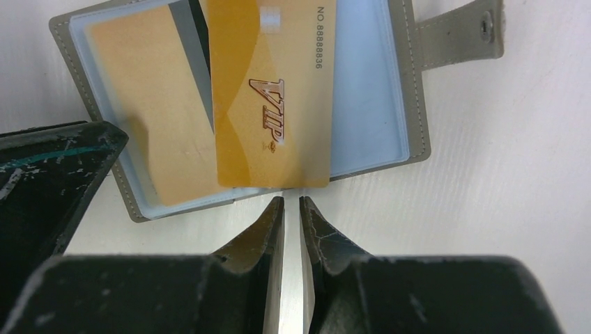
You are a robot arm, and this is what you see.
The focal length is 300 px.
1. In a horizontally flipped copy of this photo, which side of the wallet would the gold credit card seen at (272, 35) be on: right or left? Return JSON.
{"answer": "right"}
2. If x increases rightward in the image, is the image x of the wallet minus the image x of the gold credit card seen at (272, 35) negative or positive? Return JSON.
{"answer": "positive"}
